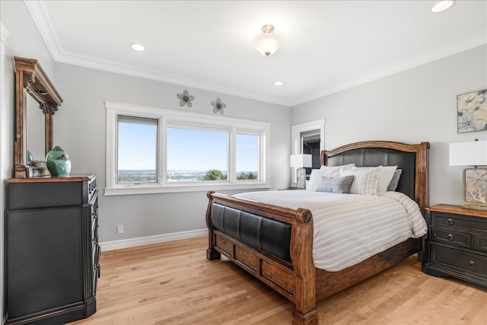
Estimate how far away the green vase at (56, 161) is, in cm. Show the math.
Edge pixels: (58, 145), (58, 176)
Real size ~ 27.1 cm
Apparent size = 176 - 145 = 31 px
Focal length ~ 240 px
Depth = focal length * real size / apparent size = 240 * 27.1 / 31 = 209.8 cm
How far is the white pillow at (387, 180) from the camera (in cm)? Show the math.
Edge pixels: (387, 166), (379, 195)
Real size ~ 39.6 cm
Apparent size = sqrt((387 - 379)**2 + (195 - 166)**2) = 30 px
Depth = focal length * real size / apparent size = 240 * 39.6 / 30 = 316.8 cm
